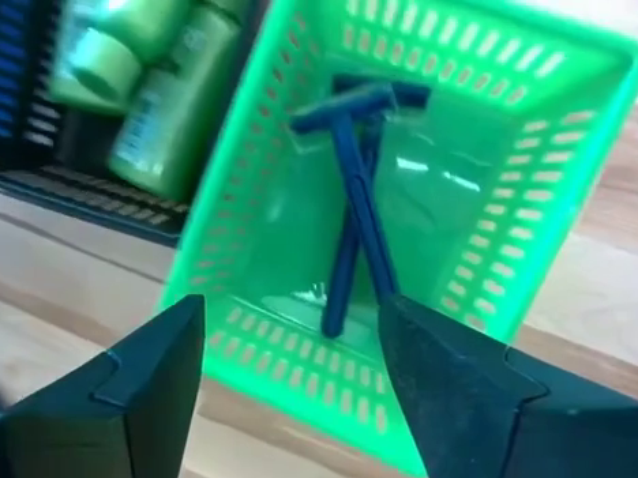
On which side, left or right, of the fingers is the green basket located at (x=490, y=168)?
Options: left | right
right
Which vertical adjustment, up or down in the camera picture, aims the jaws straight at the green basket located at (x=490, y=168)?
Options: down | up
up
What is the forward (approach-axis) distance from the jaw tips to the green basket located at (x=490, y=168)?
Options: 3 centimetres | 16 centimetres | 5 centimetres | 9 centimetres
9 centimetres
